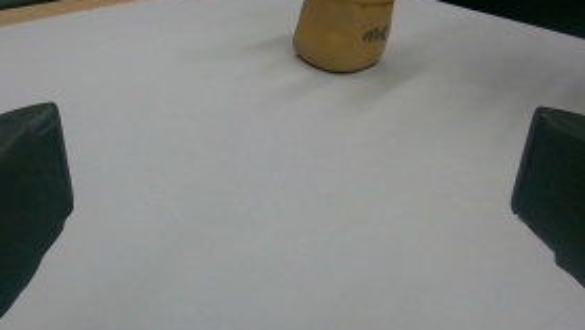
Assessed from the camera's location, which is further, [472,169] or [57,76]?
[57,76]

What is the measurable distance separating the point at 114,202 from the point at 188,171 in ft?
0.147

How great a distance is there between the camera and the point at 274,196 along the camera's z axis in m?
0.242

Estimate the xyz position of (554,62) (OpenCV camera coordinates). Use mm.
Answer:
(271, -108, 487)

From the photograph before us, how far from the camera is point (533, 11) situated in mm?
760

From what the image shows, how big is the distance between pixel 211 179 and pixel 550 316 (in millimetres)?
167

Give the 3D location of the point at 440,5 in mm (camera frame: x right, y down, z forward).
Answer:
(201, -219, 625)

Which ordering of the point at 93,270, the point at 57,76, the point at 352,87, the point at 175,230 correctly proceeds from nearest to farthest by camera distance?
the point at 93,270 → the point at 175,230 → the point at 57,76 → the point at 352,87

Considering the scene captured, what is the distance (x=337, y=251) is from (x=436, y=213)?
6.6 cm

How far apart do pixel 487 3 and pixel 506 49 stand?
37.4 centimetres

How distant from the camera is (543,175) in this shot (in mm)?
84

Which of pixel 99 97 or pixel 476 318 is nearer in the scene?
pixel 476 318

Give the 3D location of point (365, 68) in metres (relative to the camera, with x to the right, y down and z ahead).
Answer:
(0.062, -0.084, 0.395)

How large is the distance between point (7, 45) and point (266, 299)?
1.028 feet

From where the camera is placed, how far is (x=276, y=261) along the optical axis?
0.671ft

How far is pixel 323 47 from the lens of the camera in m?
0.373

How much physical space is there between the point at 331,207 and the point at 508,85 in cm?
26.1

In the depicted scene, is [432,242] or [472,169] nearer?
[432,242]

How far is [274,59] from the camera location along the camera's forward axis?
1.298ft

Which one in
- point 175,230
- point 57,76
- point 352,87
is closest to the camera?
point 175,230

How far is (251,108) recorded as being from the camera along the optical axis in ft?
1.043

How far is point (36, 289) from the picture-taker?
0.569ft

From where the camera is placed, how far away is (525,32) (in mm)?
564
